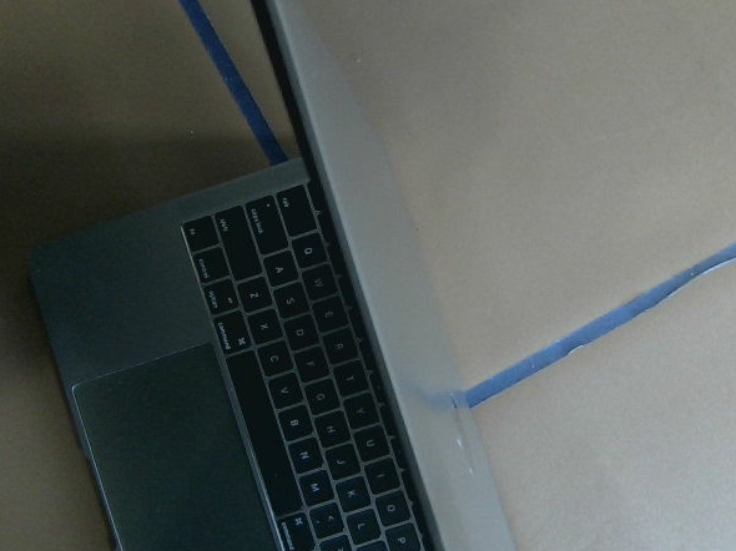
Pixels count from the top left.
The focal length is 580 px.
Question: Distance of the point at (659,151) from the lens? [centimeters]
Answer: The camera is 33 cm from the point at (659,151).

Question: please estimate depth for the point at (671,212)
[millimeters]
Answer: Depth: 333 mm.

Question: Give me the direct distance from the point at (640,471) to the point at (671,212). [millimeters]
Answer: My estimate is 149 mm.

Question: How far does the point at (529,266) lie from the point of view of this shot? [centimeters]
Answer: Approximately 33 cm.

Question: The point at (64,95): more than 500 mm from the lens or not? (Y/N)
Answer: N

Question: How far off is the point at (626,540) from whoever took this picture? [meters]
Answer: 0.33 m or so.

